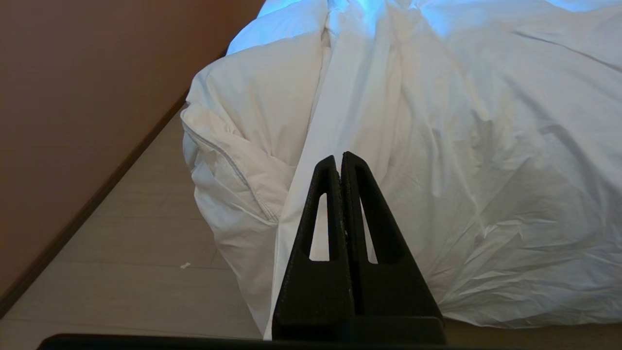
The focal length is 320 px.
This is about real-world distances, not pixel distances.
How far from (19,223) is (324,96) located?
106.1 centimetres

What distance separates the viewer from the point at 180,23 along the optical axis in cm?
179.2

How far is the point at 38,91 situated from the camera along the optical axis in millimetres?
1004

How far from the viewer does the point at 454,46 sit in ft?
1.813

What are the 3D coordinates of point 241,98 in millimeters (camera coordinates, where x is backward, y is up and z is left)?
(-475, 119, 106)

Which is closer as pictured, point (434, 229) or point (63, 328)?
point (434, 229)

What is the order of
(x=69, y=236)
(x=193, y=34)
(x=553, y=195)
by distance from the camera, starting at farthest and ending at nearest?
(x=193, y=34)
(x=69, y=236)
(x=553, y=195)

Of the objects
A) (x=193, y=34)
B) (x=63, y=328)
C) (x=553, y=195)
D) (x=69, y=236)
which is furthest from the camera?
(x=193, y=34)

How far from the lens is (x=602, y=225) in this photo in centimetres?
42.9

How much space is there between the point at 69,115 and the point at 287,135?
106.0 cm

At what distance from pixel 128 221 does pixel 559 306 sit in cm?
124.7

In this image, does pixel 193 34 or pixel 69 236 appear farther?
pixel 193 34

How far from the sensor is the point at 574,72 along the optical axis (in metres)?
0.465

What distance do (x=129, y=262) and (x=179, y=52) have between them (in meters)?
1.271

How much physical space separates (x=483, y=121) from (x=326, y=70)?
0.800 ft

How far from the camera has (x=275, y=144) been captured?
1.544 feet

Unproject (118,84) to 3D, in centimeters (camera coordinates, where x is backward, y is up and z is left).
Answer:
(-134.1, 39.7, 82.7)

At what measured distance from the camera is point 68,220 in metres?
1.110

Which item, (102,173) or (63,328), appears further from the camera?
(102,173)

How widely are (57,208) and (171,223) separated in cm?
38.0

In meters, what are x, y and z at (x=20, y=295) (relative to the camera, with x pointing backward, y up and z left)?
(-0.949, -0.359, 0.887)

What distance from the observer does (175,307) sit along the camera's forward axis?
878 millimetres

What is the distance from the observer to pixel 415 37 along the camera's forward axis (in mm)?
581
